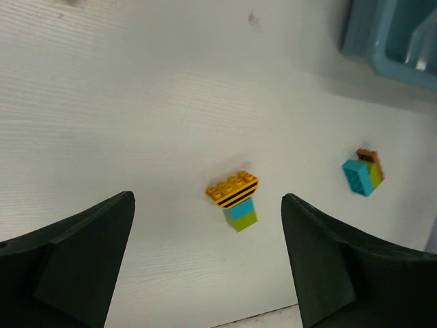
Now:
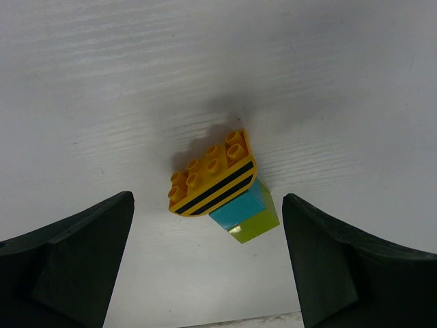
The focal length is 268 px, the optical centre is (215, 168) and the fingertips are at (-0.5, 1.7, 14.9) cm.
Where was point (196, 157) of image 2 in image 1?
[223, 180]
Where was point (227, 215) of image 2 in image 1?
[237, 210]
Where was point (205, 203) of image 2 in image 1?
[231, 201]
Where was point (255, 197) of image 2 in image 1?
[251, 202]
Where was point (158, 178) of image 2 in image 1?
[198, 190]
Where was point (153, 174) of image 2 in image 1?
[198, 188]
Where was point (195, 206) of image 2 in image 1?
[226, 202]
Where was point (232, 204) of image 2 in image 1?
[242, 204]
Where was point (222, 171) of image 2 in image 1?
[243, 184]
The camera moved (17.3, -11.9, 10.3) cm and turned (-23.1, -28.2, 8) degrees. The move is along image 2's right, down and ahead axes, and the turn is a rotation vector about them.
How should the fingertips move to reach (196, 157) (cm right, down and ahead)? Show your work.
Same point in image 1: (223, 180)
Lens distortion: small
Corrected for the turn = (223, 180) rotated by (23.1, 28.2, -8) degrees = (370, 45)
Shift in x = 370 - 196 = 174 px
Pixels from centre = 370 - 215 = 155 px
Depth = (focal length * move right - pixels from centre * move ahead) / shift = (268 * 17.3 - 155 * 10.3) / 174 = (4636.4 - 1596.5) / 174 = 3039.9 / 174 = 17.5 cm
Right of the camera = (x - centre x) * depth / focal length = (196 - 215) * 17.5 / 268 = -1.2 cm
Down from the camera = (y - centre y) * depth / focal length = (157 - 168) * 17.5 / 268 = -0.7 cm
Offset = (right, down, depth) - fingertips = (-1.2, -0.7, 17.5) - (-0.5, 1.7, 14.9) = (-0.7, -2.4, 2.6) cm
Between the fingers? no
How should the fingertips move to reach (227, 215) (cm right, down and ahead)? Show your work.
Same point in image 1: (237, 210)
Lens distortion: small
Corrected for the turn = (237, 210) rotated by (23.1, 28.2, -8) degrees = (391, 80)
Shift in x = 391 - 227 = 164 px
Pixels from centre = 391 - 215 = 176 px
Depth = (focal length * move right - pixels from centre * move ahead) / shift = (268 * 17.3 - 176 * 10.3) / 164 = (4636.4 - 1812.8) / 164 = 2823.6 / 164 = 17.2 cm
Right of the camera = (x - centre x) * depth / focal length = (227 - 215) * 17.2 / 268 = 0.8 cm
Down from the camera = (y - centre y) * depth / focal length = (215 - 168) * 17.2 / 268 = 3.0 cm
Offset = (right, down, depth) - fingertips = (0.8, 3.0, 17.2) - (-0.5, 1.7, 14.9) = (1.3, 1.3, 2.3) cm
Between the fingers? no
